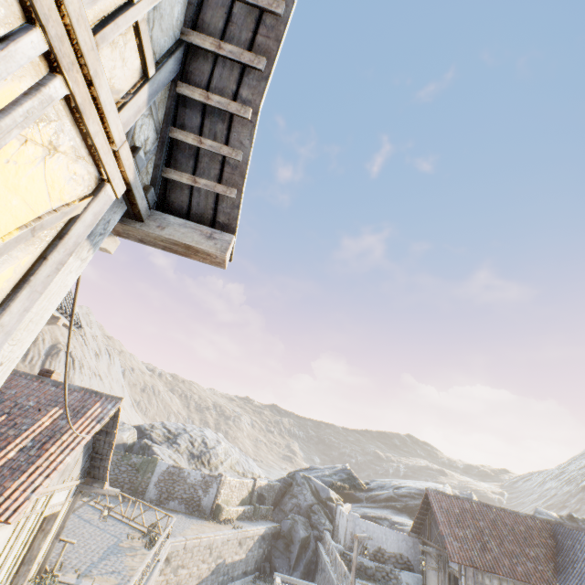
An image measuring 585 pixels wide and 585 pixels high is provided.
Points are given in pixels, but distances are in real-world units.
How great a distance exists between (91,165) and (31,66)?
621mm

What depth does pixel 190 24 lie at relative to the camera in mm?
2424

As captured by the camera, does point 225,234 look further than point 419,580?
No

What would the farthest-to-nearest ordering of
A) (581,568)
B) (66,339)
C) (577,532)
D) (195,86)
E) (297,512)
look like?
(66,339) → (297,512) → (577,532) → (581,568) → (195,86)

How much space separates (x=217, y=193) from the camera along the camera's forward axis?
279cm

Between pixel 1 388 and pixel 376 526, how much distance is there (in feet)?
79.0

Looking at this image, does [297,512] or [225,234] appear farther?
[297,512]

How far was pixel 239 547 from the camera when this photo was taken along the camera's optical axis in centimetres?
2230

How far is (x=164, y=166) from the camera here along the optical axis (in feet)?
8.89

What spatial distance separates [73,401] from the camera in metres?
9.84

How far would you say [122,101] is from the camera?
196 cm

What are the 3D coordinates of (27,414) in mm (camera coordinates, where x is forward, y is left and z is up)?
(8953, 8100, -3735)

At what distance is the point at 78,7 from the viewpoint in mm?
1397

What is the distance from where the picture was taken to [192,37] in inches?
95.5

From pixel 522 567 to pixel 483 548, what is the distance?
1899 millimetres

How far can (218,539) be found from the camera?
792 inches

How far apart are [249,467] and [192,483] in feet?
51.3

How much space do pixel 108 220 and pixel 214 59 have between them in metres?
1.64

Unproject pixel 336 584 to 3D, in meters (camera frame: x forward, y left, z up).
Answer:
(17.11, -2.59, -17.08)

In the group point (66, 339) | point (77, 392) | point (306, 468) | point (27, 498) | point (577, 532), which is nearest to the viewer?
point (27, 498)

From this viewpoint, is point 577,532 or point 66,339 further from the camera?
point 66,339

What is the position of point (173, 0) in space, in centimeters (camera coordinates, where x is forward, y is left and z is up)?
(220, 90, 219)

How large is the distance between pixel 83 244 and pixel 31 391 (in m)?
11.0
